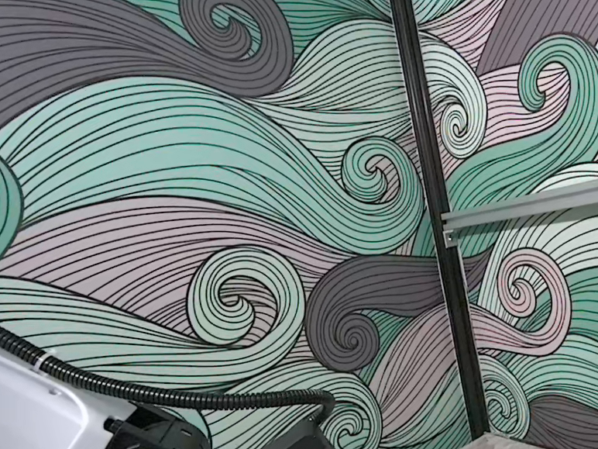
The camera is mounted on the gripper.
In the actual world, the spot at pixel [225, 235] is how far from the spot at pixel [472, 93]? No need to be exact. 18 inches
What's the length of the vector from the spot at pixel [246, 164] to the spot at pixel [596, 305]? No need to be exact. 23 inches
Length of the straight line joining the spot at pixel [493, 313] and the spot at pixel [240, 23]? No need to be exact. 24 inches
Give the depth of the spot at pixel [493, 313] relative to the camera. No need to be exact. 36 inches
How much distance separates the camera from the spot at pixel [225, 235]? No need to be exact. 34 inches
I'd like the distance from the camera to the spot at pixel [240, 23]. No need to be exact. 36 inches
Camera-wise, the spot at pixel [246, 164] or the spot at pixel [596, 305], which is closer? the spot at pixel [596, 305]
